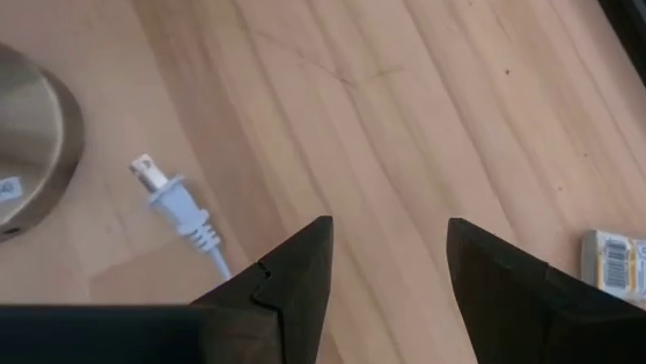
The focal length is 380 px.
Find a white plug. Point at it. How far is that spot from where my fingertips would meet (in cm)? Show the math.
Where the fingertips would meet: pixel (399, 231), depth ≈ 10.9 cm
White plug: pixel (166, 202), depth ≈ 17.3 cm
Ahead = object depth - fingertip depth = 17.3 - 10.9 = 6.4 cm
Right of the fingertips ≈ -10.1 cm
Down from the fingertips ≈ -0.2 cm
Straight-line distance = √(ahead² + right² + down²) = √(6.4² + (-10.1)² + (-0.2)²) = 12.0 cm
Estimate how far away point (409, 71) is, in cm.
22.1
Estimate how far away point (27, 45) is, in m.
0.189
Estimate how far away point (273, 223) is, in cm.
19.3
